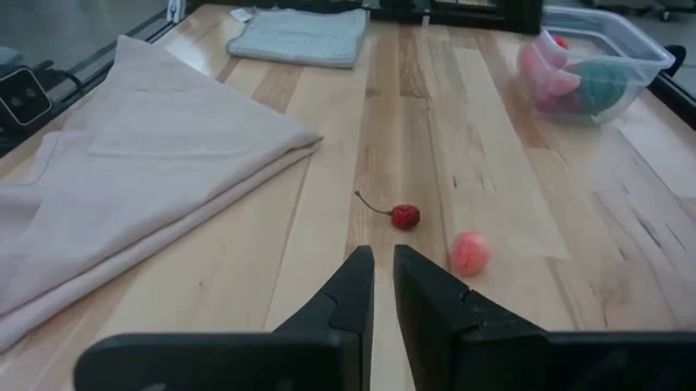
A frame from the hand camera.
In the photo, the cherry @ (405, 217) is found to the right of the gripper.
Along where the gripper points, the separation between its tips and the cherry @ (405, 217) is 0.156 m.
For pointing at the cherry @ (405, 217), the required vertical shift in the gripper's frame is down.
